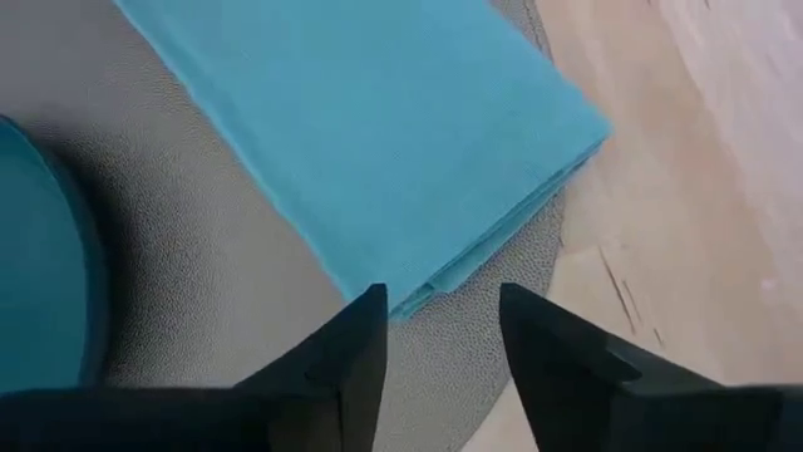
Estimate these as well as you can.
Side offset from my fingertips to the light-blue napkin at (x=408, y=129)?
Left: 0.009 m
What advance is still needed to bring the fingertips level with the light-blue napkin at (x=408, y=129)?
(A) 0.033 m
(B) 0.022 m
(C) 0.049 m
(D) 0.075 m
(D)
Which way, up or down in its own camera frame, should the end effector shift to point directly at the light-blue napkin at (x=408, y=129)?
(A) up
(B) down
(A)
